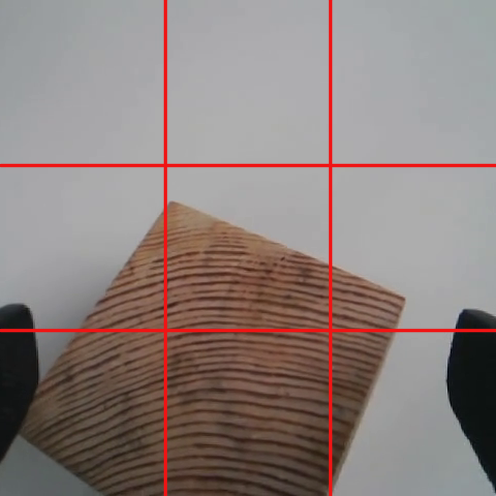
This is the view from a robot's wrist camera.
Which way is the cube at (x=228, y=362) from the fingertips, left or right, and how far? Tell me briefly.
Probably 0.004 metres to the left.

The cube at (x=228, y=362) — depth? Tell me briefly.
The cube at (x=228, y=362) sits about 0.134 metres away.

